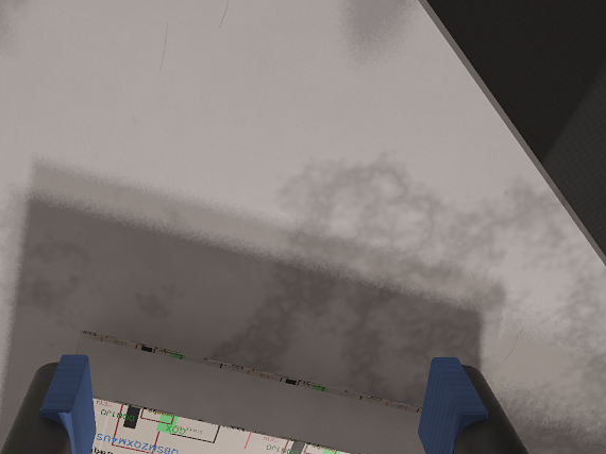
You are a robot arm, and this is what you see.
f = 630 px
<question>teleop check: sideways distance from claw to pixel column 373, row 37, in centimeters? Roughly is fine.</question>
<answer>Right by 3 cm</answer>
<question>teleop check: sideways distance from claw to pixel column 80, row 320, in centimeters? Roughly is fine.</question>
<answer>Left by 6 cm</answer>
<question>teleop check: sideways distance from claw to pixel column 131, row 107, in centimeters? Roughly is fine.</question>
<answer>Left by 4 cm</answer>
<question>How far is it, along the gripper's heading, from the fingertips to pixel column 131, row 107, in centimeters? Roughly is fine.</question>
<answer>About 5 cm</answer>
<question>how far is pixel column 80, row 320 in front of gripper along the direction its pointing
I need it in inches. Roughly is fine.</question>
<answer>About 2 in</answer>
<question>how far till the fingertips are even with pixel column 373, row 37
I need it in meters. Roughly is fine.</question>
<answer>About 0.05 m</answer>
